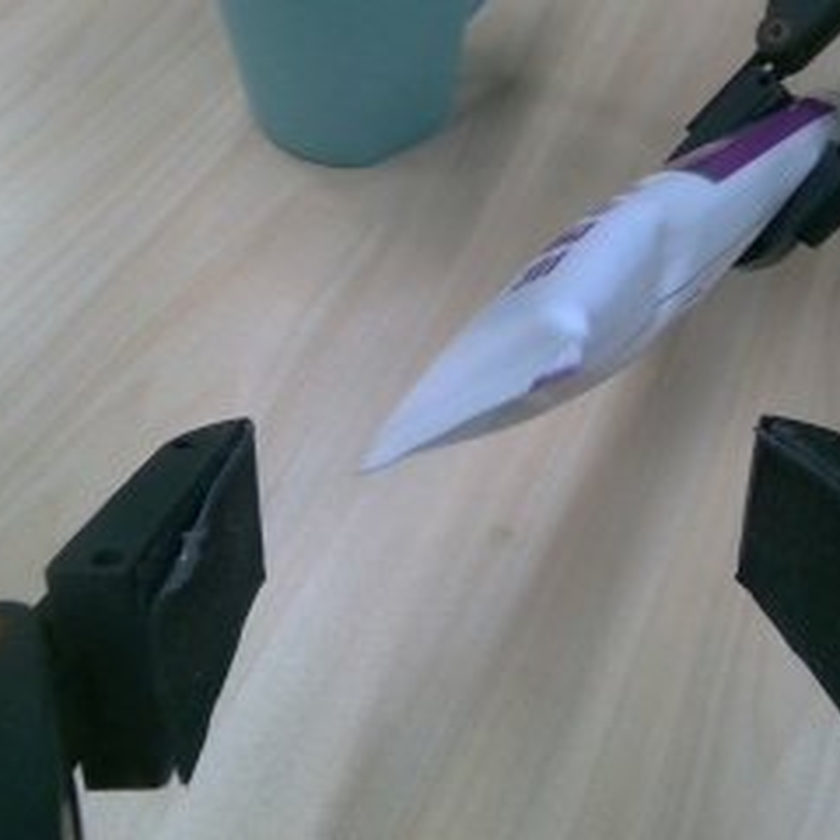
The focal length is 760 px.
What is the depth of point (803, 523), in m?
0.082
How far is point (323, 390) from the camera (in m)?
0.218
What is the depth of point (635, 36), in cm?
30.4
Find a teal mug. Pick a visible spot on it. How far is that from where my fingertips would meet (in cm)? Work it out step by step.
Where the fingertips would meet: pixel (499, 463), depth: about 11.2 cm
Teal mug: pixel (344, 61), depth: about 21.7 cm
Forward = object depth - fingertip depth = 21.7 - 11.2 = 10.5 cm
Right of the fingertips: about -3.4 cm
Down from the fingertips: about -10.9 cm
Straight-line distance = sqrt(forward^2 + right^2 + down^2) = sqrt(10.5^2 + (-3.4)^2 + (-10.9)^2) = 15.5 cm
